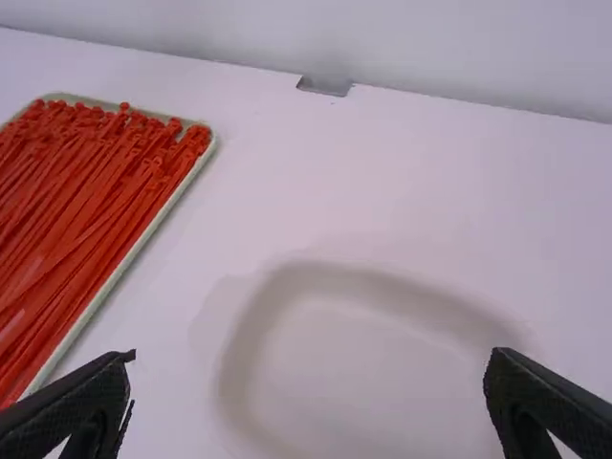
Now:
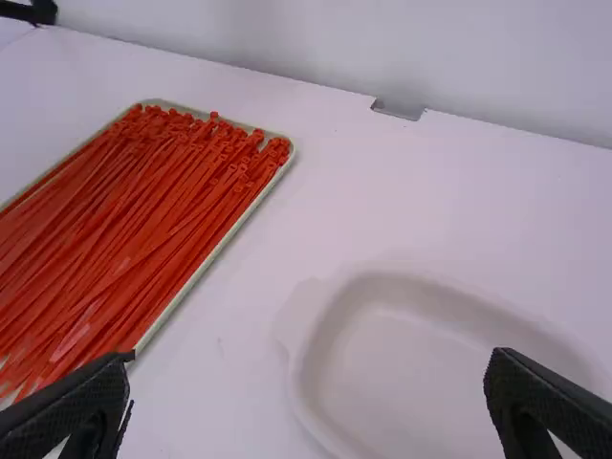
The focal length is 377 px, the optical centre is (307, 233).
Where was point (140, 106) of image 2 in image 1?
[41, 102]
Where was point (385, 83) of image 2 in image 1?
[309, 59]
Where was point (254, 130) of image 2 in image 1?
[170, 119]
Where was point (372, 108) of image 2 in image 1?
[298, 87]
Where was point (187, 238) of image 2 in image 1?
[99, 244]
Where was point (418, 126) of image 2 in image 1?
[347, 103]
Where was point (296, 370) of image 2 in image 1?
[215, 378]
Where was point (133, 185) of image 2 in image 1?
[33, 191]
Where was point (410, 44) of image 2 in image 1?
[328, 15]
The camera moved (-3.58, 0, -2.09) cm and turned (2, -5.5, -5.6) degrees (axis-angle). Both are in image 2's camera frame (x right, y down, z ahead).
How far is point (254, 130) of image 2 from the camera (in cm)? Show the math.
Same point in image 1: (170, 119)
Lens distortion: small
Without the rotation = (170, 119) rotated by (-2, 5.5, 5.6) degrees = (221, 126)
Shift in x = 221 - 254 = -33 px
Pixels from centre = 221 - 307 = -86 px
Depth = (focal length * move right - pixels from centre * move ahead) / shift = (377 * (-3.58) - (-86) * (-2.09)) / (-33) = (-1349.66 - 179.74) / (-33) = -1529.4 / (-33) = 46.3 cm
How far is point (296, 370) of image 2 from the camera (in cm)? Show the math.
Same point in image 1: (215, 378)
Lens distortion: small
Without the rotation = (215, 378) rotated by (-2, 5.5, 5.6) degrees = (237, 382)
Shift in x = 237 - 296 = -59 px
Pixels from centre = 237 - 307 = -70 px
Depth = (focal length * move right - pixels from centre * move ahead) / shift = (377 * (-3.58) - (-70) * (-2.09)) / (-59) = (-1349.66 - 146.3) / (-59) = -1495.96 / (-59) = 25.4 cm
